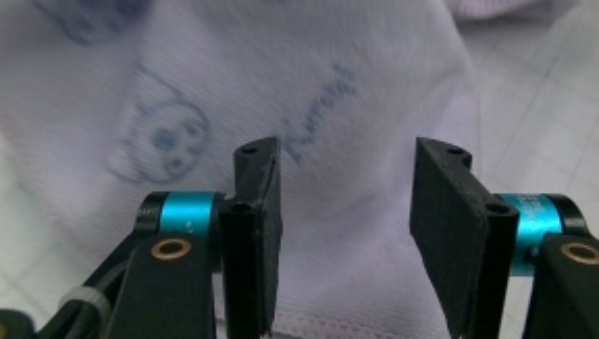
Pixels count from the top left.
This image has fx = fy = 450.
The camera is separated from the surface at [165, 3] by 10.0 centimeters.
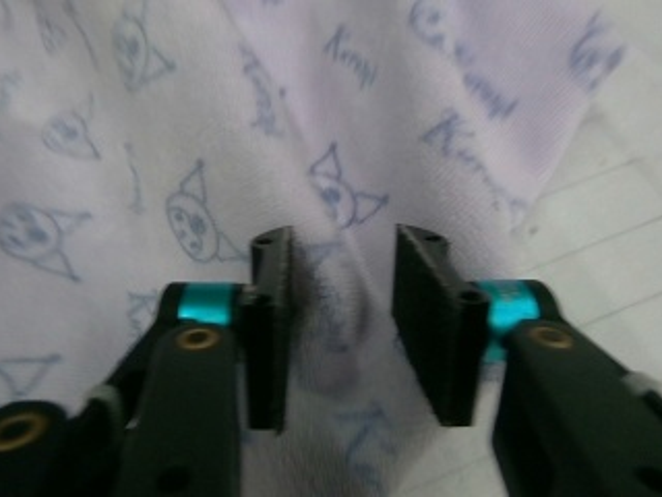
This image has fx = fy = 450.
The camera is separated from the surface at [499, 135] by 13.4 centimeters.
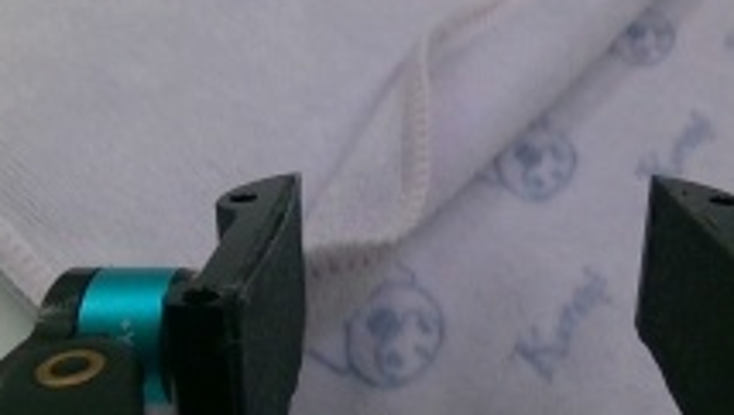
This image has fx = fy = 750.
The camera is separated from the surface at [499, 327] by 14.2 centimeters.
